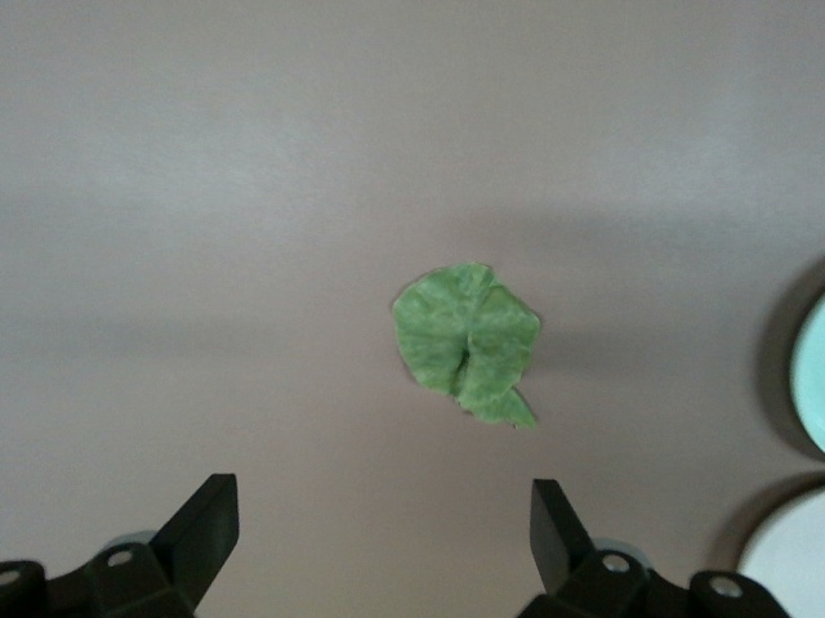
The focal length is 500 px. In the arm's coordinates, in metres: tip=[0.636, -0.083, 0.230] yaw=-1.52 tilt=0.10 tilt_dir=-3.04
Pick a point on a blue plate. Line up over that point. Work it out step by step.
Blue plate: pixel (803, 376)
Going straight down, the gripper lands at: (401, 337)
Offset right in the image ≈ 0.316 m
Offset up in the image ≈ -0.035 m
Image right, in the arm's axes = (cos(yaw), sin(yaw)) = (cos(-1.52), sin(-1.52)) = (0.051, -0.999)
Image up, in the arm's axes = (-sin(yaw), cos(yaw)) = (0.999, 0.051)
Move = offset right * image right + offset up * image up = 0.316 * (0.051, -0.999) + (-0.035) * (0.999, 0.051) = (-0.019, -0.317) m
New position = tip + move = (0.636, -0.083) + (-0.019, -0.317) = (0.617, -0.400) m
Distance to move = sqrt((-0.019)^2 + (-0.317)^2) = 0.318 m
Lined up already (within 0.02 m)? 0.318 >= 0.02, so no
